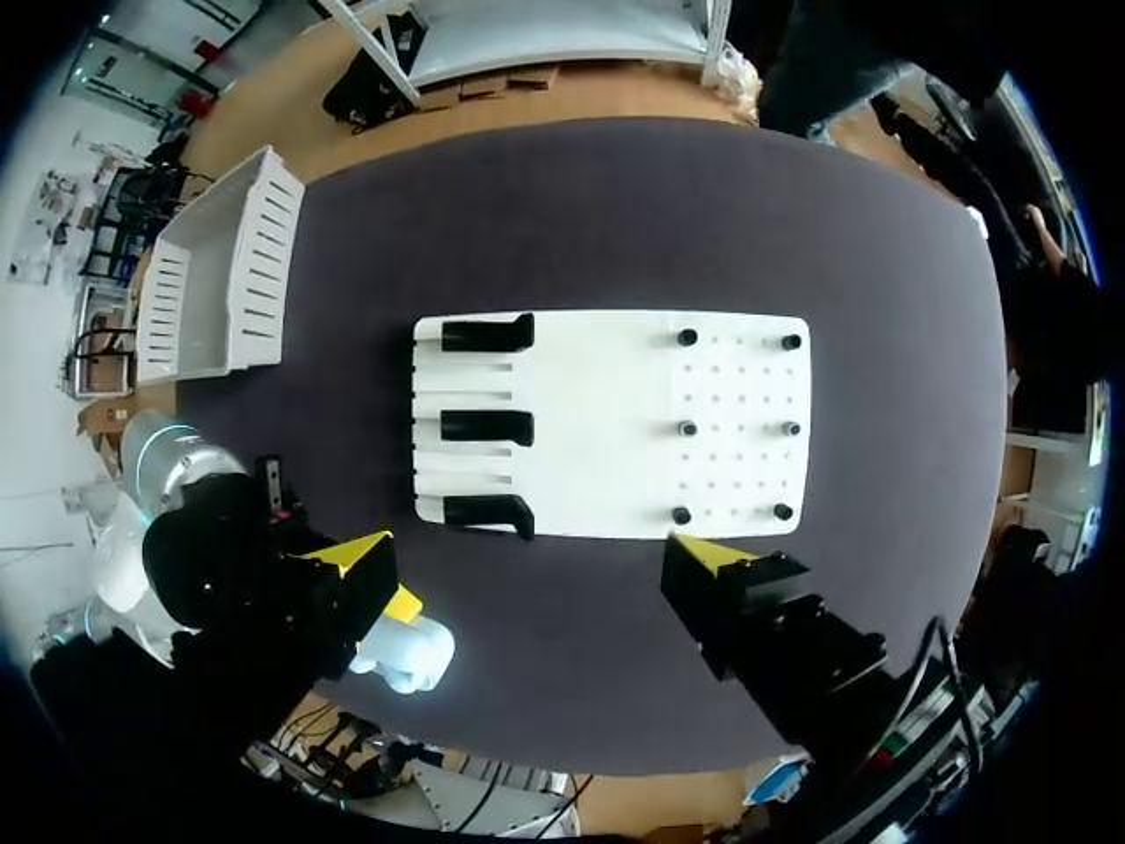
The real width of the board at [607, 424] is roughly 15.9cm.
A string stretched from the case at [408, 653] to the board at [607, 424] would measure 18.4cm.
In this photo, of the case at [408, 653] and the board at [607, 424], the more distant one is the board.
